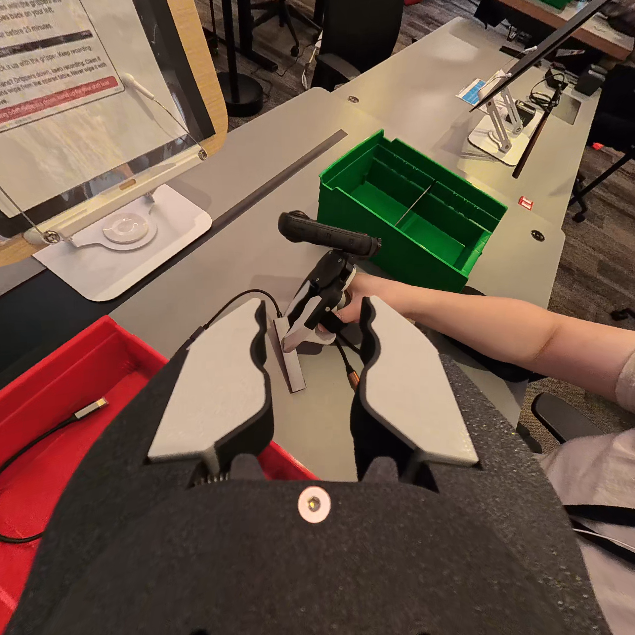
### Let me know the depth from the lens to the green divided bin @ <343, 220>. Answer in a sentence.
It's 46.2 cm away.

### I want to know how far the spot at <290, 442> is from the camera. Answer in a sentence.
It's 34.3 cm away.

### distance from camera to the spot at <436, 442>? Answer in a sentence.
I'd estimate 6.4 cm.

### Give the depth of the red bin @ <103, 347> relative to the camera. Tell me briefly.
Roughly 28.2 cm.

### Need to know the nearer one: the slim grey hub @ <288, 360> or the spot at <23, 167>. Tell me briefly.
The spot at <23, 167>.

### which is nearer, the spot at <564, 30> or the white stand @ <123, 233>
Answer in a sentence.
The white stand @ <123, 233> is in front.

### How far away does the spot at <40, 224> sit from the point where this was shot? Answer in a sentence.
Its depth is about 25.2 cm.

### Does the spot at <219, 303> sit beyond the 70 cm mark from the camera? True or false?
false

